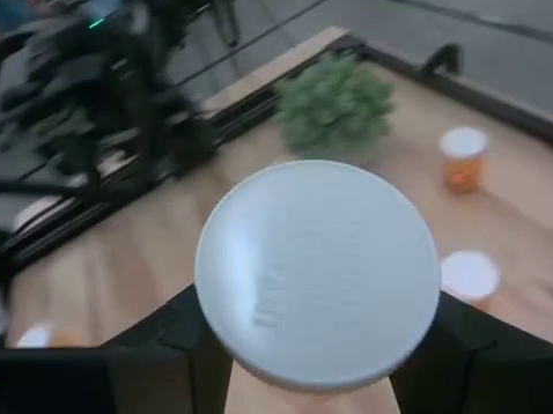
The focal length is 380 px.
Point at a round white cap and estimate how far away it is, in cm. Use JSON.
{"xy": [317, 265], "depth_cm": 7.2}
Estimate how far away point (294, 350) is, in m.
0.065
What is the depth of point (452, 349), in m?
0.063
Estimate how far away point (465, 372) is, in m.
0.060
